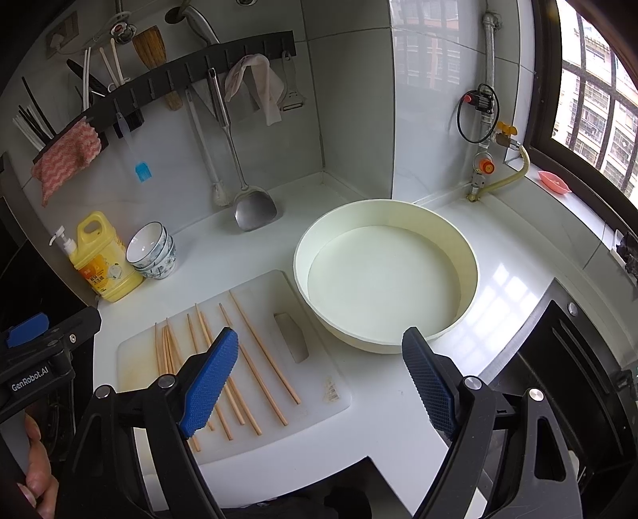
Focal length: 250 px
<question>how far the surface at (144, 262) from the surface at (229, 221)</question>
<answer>about 24.5 cm</answer>
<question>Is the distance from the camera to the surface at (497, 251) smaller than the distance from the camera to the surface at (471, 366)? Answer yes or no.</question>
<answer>no</answer>
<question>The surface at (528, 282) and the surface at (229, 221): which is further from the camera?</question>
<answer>the surface at (229, 221)</answer>
